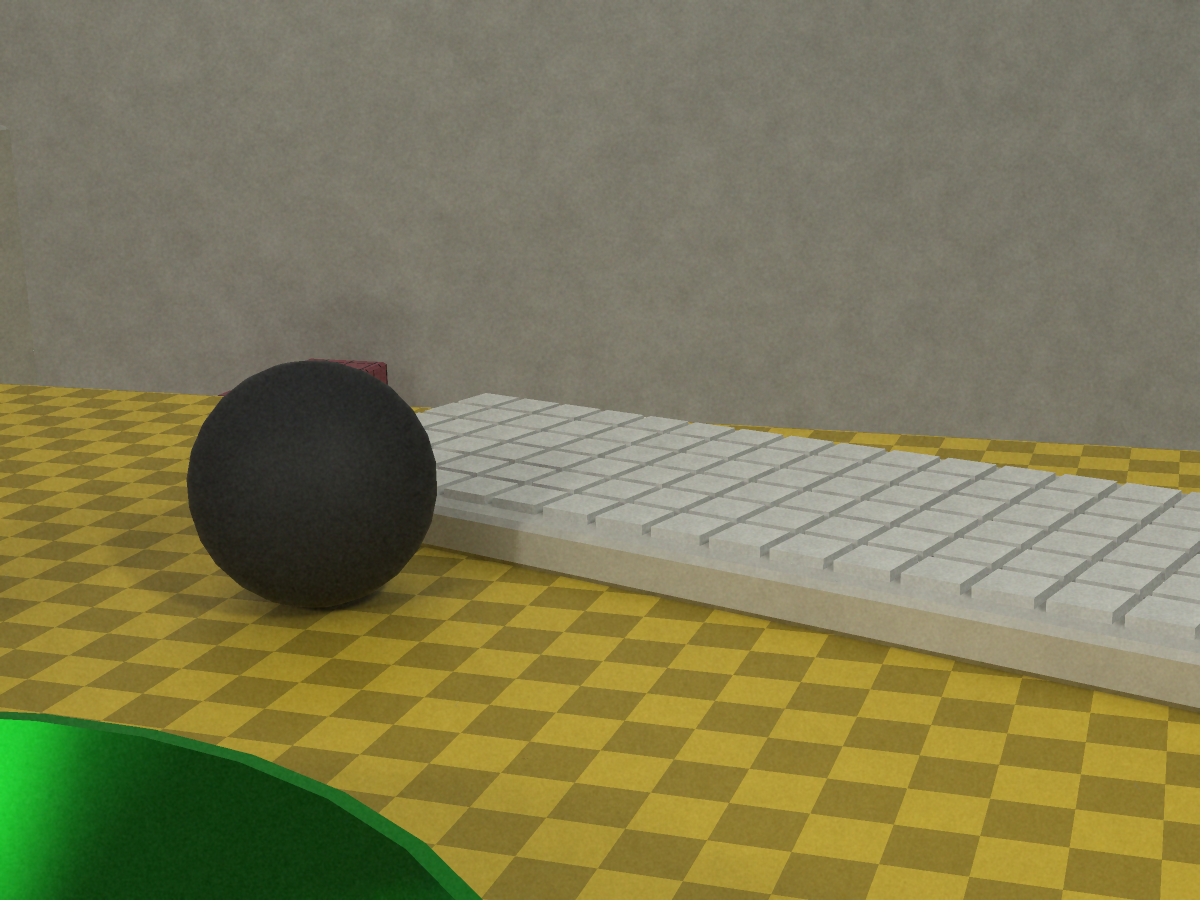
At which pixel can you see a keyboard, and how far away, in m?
(836, 538), 0.452 m

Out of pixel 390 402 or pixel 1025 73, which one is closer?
pixel 390 402

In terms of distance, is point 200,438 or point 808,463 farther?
point 808,463

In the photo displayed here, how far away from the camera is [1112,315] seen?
101.92 inches

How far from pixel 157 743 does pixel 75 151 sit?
237.1 cm

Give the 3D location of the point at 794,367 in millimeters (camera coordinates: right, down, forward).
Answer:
(301, -128, 2592)

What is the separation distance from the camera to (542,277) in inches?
100.15

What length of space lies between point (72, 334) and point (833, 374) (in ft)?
3.822

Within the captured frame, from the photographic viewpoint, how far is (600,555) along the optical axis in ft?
1.525

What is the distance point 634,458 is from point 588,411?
0.231 ft

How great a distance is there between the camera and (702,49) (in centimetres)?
246.9

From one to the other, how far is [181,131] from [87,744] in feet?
7.635

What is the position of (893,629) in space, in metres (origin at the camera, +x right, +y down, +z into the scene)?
(0.073, 0.044, 0.414)

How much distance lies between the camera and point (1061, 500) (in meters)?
0.480

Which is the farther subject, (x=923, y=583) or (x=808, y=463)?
(x=808, y=463)

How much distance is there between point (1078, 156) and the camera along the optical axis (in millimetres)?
2527

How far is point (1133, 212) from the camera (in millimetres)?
2550

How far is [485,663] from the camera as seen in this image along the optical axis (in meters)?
0.414
